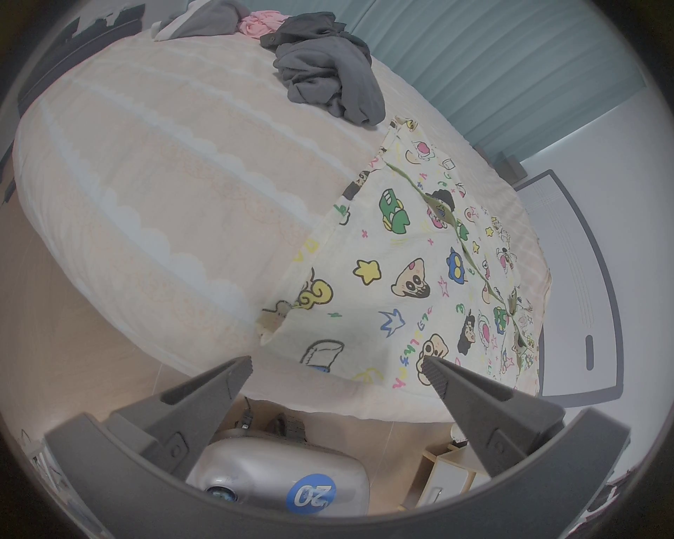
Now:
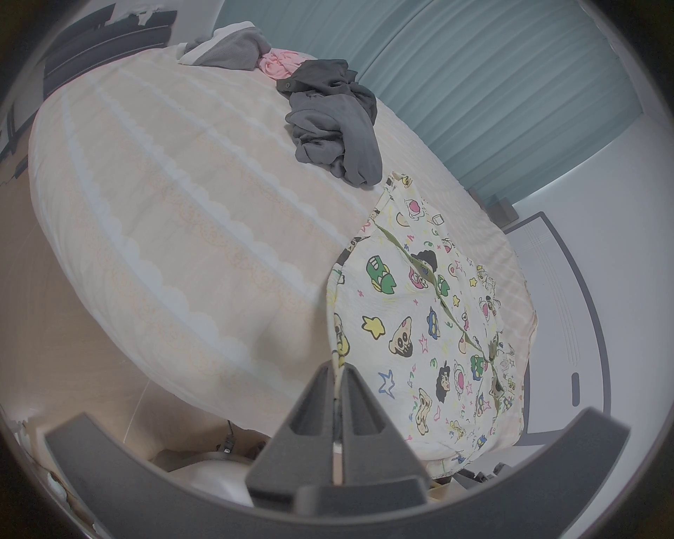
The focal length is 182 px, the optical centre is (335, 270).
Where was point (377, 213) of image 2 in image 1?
[384, 151]
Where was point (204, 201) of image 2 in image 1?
[188, 139]
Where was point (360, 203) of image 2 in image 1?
[364, 140]
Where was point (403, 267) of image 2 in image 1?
[419, 204]
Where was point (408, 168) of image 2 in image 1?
[411, 115]
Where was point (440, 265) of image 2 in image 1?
[457, 207]
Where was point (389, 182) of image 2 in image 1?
[392, 125]
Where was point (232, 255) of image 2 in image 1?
[220, 186]
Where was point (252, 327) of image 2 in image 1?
[248, 265]
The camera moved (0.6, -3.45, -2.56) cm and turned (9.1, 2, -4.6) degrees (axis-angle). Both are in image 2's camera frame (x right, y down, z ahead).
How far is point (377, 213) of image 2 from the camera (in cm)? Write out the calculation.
Match in image 1: (384, 151)
Lens distortion: too large to triangulate
Depth ~ 26.4 cm
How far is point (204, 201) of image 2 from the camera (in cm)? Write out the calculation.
Match in image 1: (188, 139)
Lens distortion: too large to triangulate
Depth ~ 13.7 cm
